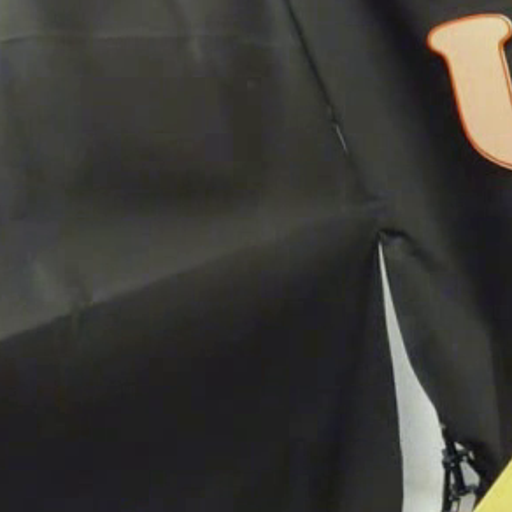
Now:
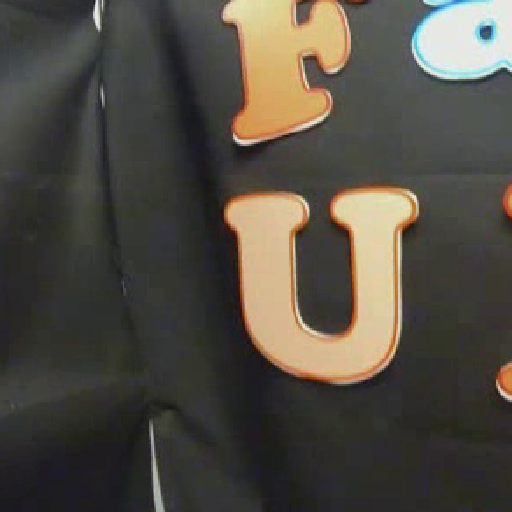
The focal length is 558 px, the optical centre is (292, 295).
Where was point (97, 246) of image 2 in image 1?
[308, 96]
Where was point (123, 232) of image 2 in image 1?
[327, 83]
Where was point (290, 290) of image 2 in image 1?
[507, 95]
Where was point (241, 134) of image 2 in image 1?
out of view
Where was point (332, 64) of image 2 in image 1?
out of view
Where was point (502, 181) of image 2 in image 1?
out of view
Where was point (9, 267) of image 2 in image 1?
[242, 113]
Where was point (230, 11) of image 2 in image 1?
out of view
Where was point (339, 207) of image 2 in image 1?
out of view
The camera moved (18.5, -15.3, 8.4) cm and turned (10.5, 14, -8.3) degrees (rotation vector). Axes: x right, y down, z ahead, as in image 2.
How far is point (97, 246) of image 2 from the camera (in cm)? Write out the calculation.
In image 1: (308, 96)
Lens distortion: too large to triangulate
Depth ≈ 99.3 cm
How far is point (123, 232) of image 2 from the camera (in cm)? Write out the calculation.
In image 1: (327, 83)
Lens distortion: too large to triangulate
Depth ≈ 104.0 cm
